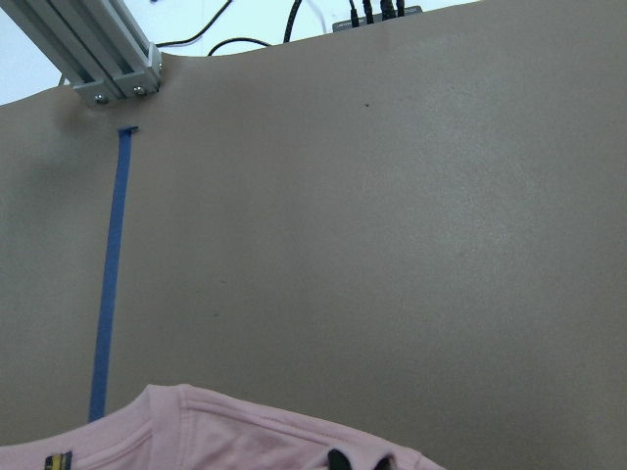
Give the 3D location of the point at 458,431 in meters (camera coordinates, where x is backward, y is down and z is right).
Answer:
(-0.225, 0.098, 0.072)

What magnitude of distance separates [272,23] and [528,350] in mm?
446

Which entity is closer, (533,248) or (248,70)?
(533,248)

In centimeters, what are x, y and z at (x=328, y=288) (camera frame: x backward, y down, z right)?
(-26.8, 3.2, 0.8)

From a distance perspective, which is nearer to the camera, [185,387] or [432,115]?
[185,387]

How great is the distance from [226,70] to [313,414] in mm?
263

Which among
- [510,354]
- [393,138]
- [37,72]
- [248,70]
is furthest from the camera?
[37,72]

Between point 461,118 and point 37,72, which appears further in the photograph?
point 37,72

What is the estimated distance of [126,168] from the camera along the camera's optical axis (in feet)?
1.096

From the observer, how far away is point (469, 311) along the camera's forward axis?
0.814ft

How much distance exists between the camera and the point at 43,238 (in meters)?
0.321

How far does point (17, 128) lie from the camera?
1.225 feet

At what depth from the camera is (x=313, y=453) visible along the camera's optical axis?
231mm

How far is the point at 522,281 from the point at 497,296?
1.7cm

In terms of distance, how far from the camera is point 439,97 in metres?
0.312

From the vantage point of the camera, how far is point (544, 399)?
8.82 inches

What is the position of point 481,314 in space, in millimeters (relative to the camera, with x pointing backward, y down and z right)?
(-246, 44, 91)

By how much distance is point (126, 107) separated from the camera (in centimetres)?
36.0

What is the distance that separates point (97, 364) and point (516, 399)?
0.237 metres

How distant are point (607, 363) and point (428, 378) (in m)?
0.088

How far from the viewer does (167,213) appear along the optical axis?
1.020ft

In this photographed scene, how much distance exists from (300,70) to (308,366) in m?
0.220

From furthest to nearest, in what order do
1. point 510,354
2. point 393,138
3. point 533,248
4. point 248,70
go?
point 248,70 → point 393,138 → point 533,248 → point 510,354
